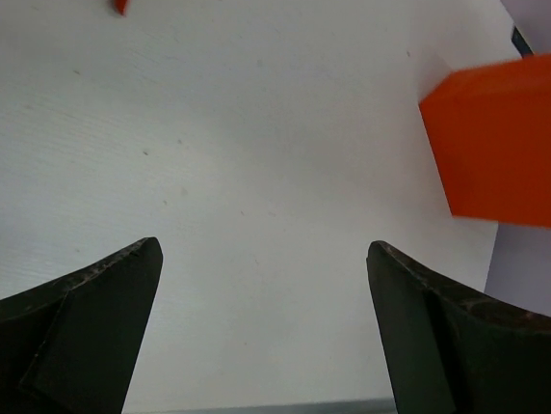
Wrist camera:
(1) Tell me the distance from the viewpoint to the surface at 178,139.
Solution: 337 millimetres or so.
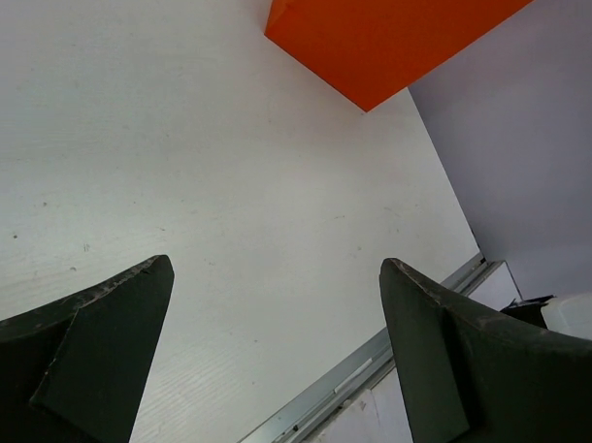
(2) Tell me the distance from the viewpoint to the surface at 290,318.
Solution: 406 millimetres or so.
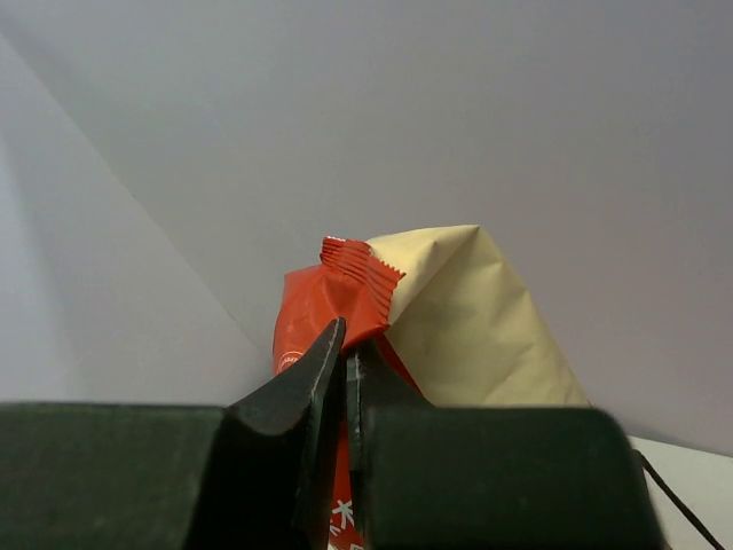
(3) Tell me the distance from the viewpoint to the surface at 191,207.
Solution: 868 millimetres or so.
